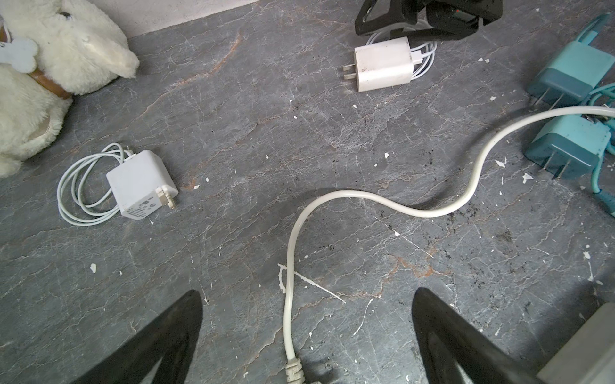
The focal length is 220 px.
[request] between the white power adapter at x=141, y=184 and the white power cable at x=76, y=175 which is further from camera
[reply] That's the white power cable.
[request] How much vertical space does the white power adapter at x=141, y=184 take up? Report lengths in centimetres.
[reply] It stands 3.0 cm high.
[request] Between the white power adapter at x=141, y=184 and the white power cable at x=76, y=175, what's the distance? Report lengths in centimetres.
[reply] It comes to 12.4 cm.
